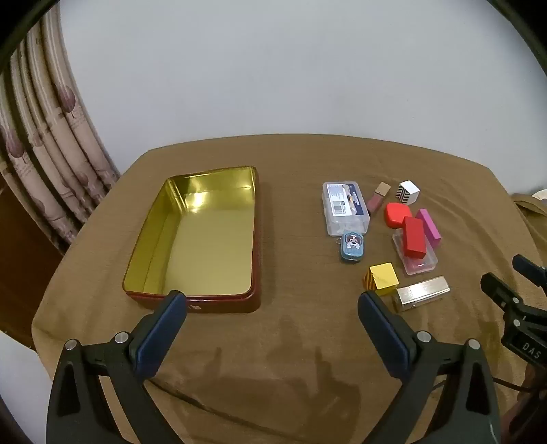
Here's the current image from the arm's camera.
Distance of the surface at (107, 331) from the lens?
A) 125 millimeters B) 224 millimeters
B
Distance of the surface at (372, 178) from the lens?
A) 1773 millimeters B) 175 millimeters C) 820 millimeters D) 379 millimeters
D
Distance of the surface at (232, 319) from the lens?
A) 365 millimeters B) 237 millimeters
B
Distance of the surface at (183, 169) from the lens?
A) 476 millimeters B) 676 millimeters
A
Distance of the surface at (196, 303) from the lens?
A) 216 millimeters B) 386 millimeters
A
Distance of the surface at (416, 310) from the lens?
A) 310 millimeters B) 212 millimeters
B
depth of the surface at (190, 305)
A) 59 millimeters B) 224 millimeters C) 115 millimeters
B
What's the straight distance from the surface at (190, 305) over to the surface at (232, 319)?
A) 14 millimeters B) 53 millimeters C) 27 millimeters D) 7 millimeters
B
